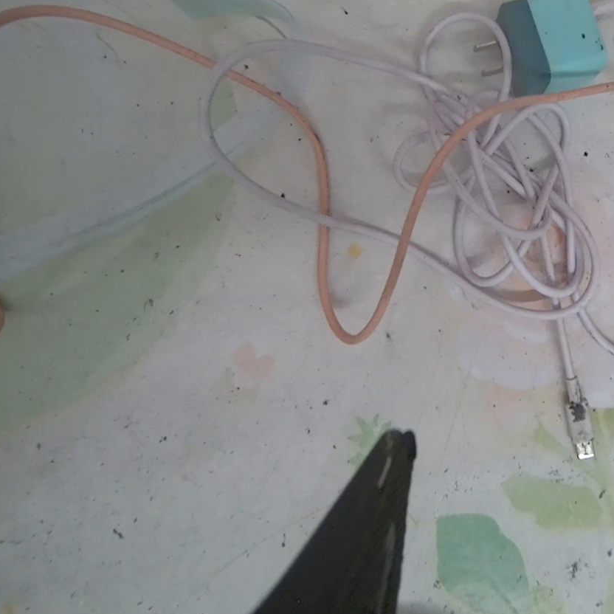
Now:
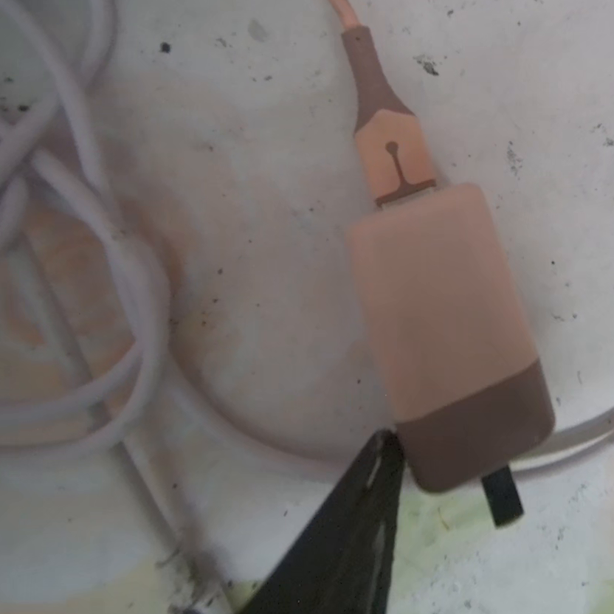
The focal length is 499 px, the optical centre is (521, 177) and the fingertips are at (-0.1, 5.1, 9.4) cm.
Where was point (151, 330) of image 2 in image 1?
[583, 272]
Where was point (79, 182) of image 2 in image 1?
[565, 205]
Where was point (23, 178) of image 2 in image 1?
[546, 200]
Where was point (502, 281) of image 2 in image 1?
out of view
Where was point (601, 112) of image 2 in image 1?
out of view
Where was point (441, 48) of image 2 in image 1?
out of view
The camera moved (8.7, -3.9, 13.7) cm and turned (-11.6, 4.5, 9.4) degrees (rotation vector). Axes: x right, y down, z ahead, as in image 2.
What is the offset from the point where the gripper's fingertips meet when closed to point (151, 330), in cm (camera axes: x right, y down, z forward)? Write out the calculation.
In image 1: (583, 272)
Lens distortion: small
With the camera's turn undone = (583, 272) rotated by (11.6, -4.5, -9.4) degrees = (549, 162)
Shift in x = 549 - 151 = 398 px
Pixels from centre = 549 - 521 = 28 px
Depth = (focal length · move right - pixels from centre · move ahead) / shift = (499 · 8.7 - 28 · 13.7) / 398 = (4341.3 - 383.6) / 398 = 3957.7 / 398 = 9.9 cm
Right of the camera ≈ -7.4 cm
Down from the camera ≈ 2.9 cm
Offset = (right, down, depth) - fingertips = (-7.4, 2.9, 9.9) - (-0.1, 5.1, 9.4) = (-7.3, -2.2, 0.5) cm
Would closing now pinch that exact spot? no
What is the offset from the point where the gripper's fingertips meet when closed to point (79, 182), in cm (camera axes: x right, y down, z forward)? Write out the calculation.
In image 1: (565, 205)
Lens distortion: small
With the camera's turn undone = (565, 205) rotated by (11.6, -4.5, -9.4) degrees = (522, 99)
Shift in x = 522 - 79 = 443 px
Pixels from centre = 522 - 521 = 1 px
Depth = (focal length · move right - pixels from centre · move ahead) / shift = (499 · 8.7 - 1 · 13.7) / 443 = (4341.3 - 13.7) / 443 = 4327.6 / 443 = 9.8 cm
Right of the camera = (x - centre x) · depth / focal length = (79 - 521) · 9.8 / 499 = -8.7 cm
Down from the camera = (y - centre y) · depth / focal length = (182 - 177) · 9.8 / 499 = 0.1 cm
Offset = (right, down, depth) - fingertips = (-8.7, 0.1, 9.8) - (-0.1, 5.1, 9.4) = (-8.6, -5.0, 0.4) cm
Would closing now pinch that exact spot? no
